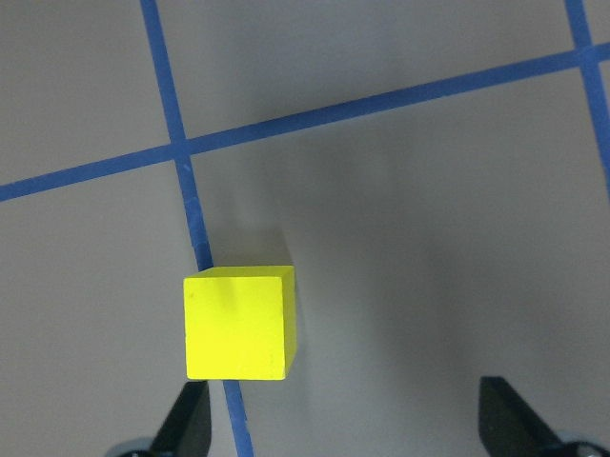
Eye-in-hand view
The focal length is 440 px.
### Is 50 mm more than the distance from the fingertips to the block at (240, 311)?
No.

